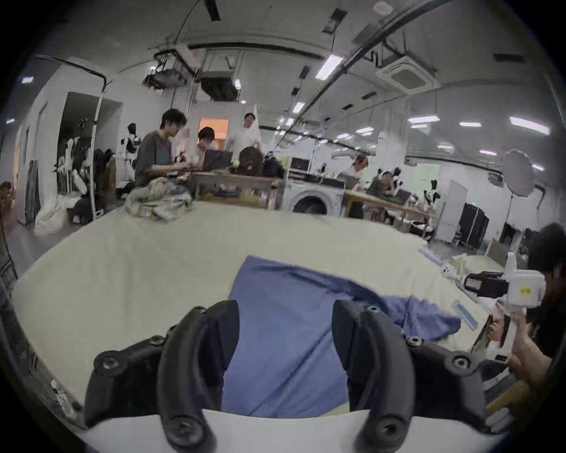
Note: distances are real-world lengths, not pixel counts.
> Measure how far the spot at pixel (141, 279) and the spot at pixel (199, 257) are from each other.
0.6 feet
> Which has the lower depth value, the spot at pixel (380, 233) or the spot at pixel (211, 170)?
the spot at pixel (380, 233)
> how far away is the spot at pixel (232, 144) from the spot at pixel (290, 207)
6.4 feet
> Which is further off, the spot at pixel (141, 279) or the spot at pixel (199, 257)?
the spot at pixel (199, 257)
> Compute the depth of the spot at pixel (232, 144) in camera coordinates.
8.8 feet
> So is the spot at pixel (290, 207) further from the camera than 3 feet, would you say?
yes
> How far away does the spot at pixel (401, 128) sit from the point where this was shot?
16.4 feet
